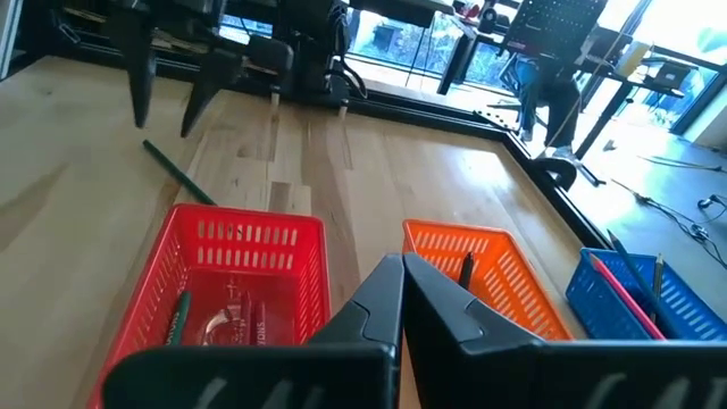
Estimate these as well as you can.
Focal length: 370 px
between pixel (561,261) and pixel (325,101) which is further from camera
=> pixel (325,101)
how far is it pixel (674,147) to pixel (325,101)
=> around 491.1 cm
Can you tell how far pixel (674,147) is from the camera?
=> around 405.1 cm
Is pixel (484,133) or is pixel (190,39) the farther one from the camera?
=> pixel (484,133)
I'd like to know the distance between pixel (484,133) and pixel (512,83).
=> around 288.6 cm
